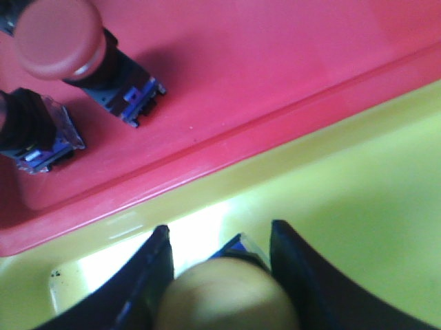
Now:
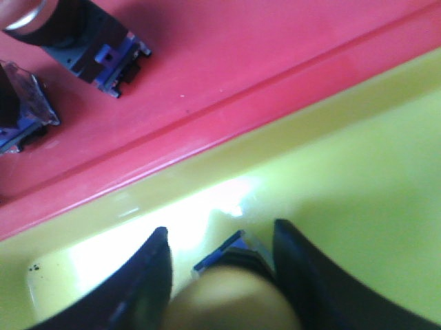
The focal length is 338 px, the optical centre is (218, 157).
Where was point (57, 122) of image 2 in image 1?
[83, 146]
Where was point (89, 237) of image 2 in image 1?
[107, 247]
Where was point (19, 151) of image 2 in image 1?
[48, 171]
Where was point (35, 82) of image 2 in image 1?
[65, 113]
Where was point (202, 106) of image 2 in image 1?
[207, 137]
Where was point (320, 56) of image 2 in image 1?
[305, 99]
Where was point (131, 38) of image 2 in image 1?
[152, 81]
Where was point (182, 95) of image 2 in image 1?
[191, 127]
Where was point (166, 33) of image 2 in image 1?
[179, 76]
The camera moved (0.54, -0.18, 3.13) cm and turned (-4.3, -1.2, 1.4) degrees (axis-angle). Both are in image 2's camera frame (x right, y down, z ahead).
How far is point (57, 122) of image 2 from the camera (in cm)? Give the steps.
In image 1: (83, 146)
Lens distortion: small
Corrected for the turn = (83, 146) rotated by (4.3, 1.2, -1.4) degrees = (90, 124)
Shift in x = 90 - 57 = 33 px
Pixels from centre = 90 - 218 = -128 px
Depth = (focal length * move right - pixels from centre * move ahead) / shift = (338 * 0.54 - (-128) * 3.13) / 33 = (182.52 - (-400.64)) / 33 = 583.16 / 33 = 17.7 cm
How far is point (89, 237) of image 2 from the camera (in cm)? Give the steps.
In image 1: (107, 247)
Lens distortion: small
Corrected for the turn = (107, 247) rotated by (4.3, 1.2, -1.4) degrees = (118, 222)
Shift in x = 118 - 89 = 29 px
Pixels from centre = 118 - 218 = -100 px
Depth = (focal length * move right - pixels from centre * move ahead) / shift = (338 * 0.54 - (-100) * 3.13) / 29 = (182.52 - (-313)) / 29 = 495.52 / 29 = 17.1 cm
